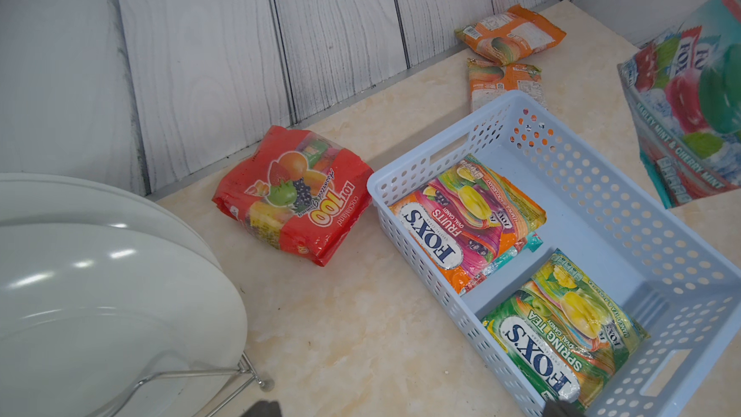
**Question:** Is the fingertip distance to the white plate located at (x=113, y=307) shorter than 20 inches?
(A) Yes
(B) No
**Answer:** (A) Yes

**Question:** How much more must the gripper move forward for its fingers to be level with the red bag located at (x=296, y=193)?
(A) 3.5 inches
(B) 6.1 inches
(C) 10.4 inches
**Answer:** (C) 10.4 inches

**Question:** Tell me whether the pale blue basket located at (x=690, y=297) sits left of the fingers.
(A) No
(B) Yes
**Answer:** (A) No

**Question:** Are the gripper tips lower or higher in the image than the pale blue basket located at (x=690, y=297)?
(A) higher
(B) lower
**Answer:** (B) lower

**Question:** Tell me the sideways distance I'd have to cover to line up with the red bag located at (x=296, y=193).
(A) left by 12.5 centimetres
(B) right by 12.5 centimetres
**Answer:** (A) left by 12.5 centimetres

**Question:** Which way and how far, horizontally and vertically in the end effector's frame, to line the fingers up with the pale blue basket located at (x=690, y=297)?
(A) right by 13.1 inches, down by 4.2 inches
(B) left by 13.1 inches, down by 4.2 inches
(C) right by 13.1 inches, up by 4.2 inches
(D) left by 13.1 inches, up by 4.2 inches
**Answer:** (A) right by 13.1 inches, down by 4.2 inches

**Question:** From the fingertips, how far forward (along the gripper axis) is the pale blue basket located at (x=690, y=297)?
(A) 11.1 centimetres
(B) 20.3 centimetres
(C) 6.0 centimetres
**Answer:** (B) 20.3 centimetres

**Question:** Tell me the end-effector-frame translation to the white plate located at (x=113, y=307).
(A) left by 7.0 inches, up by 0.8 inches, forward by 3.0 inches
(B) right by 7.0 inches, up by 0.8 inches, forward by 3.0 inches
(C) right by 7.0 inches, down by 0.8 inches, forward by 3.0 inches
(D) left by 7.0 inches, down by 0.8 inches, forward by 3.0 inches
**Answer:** (D) left by 7.0 inches, down by 0.8 inches, forward by 3.0 inches

